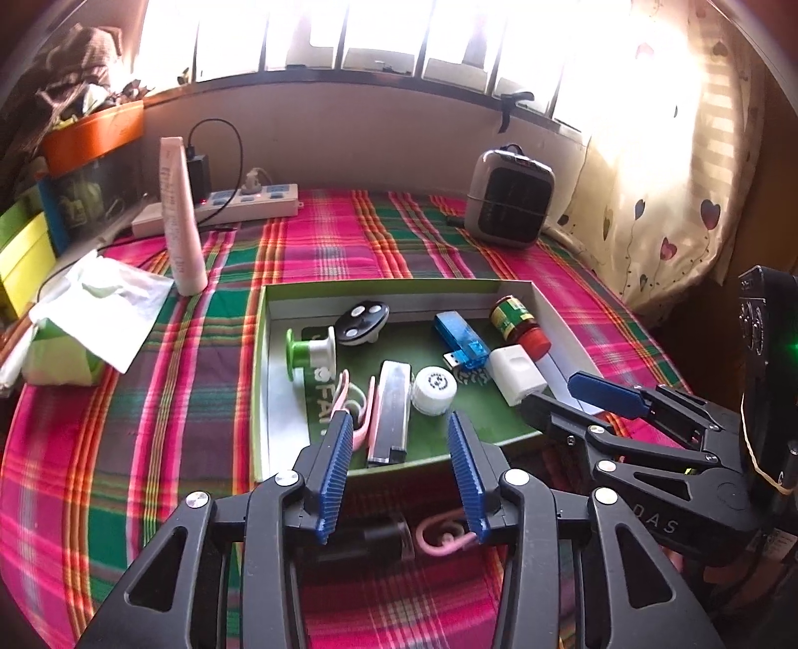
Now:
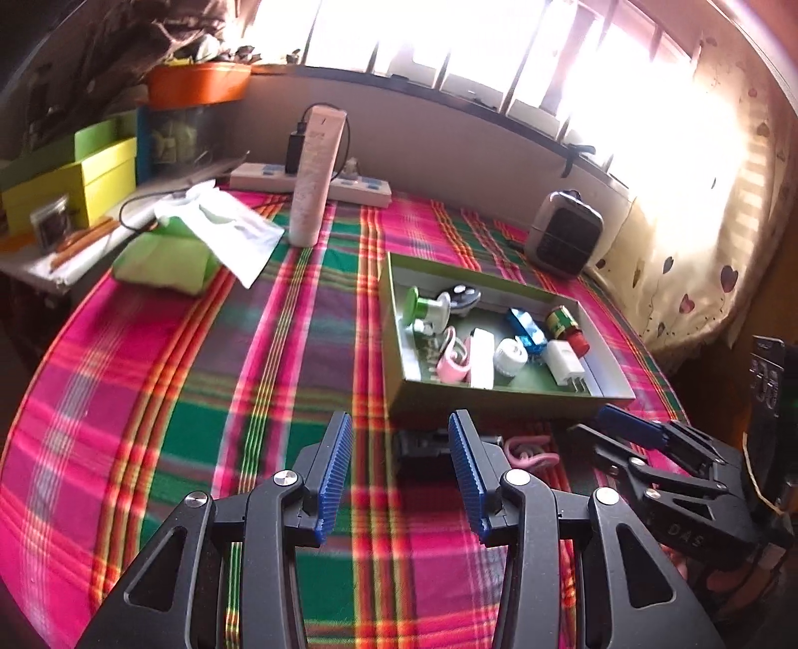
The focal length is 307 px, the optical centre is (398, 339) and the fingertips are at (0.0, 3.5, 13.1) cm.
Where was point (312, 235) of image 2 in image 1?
[198, 279]
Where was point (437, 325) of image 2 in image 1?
[330, 369]
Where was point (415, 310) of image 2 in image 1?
[292, 359]
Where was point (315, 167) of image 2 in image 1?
[172, 209]
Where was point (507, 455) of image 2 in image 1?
[420, 546]
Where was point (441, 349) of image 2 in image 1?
[332, 403]
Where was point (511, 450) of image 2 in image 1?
[427, 533]
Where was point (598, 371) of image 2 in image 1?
[566, 366]
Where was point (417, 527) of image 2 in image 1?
[318, 629]
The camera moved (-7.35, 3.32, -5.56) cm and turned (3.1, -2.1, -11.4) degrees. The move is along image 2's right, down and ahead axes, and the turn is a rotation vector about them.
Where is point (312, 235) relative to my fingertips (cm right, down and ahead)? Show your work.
In image 1: (198, 279)
Lens distortion: too large to triangulate
Depth ≈ 30.1 cm
Right of the camera ≈ -9.0 cm
Down from the camera ≈ -11.0 cm
From the fingertips = (right, down, depth) - fingertips = (-9.0, -11.0, 30.1) - (0.0, 3.5, 13.1) = (-9.0, -14.5, 17.0) cm
Between the fingers? no
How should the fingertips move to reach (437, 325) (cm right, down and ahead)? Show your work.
In image 1: (330, 369)
Lens distortion: small
Corrected for the turn = (330, 369) rotated by (-3.1, 2.1, 11.4) degrees = (335, 373)
Parallax in x = 335 - 437 = -102 px
Pixels from centre = 335 - 398 = -63 px
Depth = (focal length · move right - pixels from centre · move ahead) / parallax = (307 · (-7.35) - (-63) · (-5.56)) / (-102) = (-2256.45 - 350.28) / (-102) = -2606.73 / (-102) = 25.6 cm
Right of the camera = (x - centre x) · depth / focal length = (437 - 398) · 25.6 / 307 = 3.3 cm
Down from the camera = (y - centre y) · depth / focal length = (325 - 339) · 25.6 / 307 = -1.2 cm
From the fingertips = (right, down, depth) - fingertips = (3.3, -1.2, 25.6) - (0.0, 3.5, 13.1) = (3.3, -4.7, 12.5) cm
Between the fingers? no
